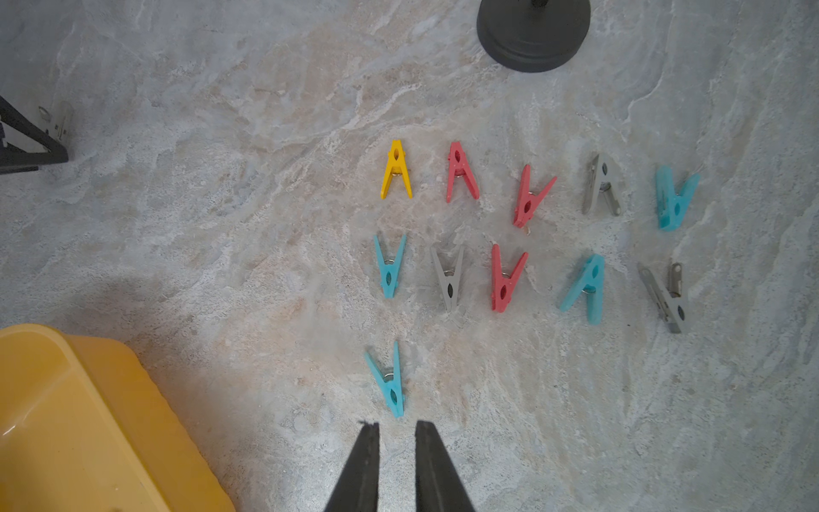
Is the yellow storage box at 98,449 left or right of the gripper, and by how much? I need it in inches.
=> Left 10.4 in
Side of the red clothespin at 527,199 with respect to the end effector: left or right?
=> Right
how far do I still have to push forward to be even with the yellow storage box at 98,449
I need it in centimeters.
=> 9.5 cm
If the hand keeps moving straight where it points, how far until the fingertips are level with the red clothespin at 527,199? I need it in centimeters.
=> 19.9 cm
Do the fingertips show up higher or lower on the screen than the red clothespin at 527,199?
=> Lower
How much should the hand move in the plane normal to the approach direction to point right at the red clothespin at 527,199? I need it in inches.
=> Right 4.6 in / up 1.0 in
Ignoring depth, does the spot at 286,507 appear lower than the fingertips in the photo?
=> Yes
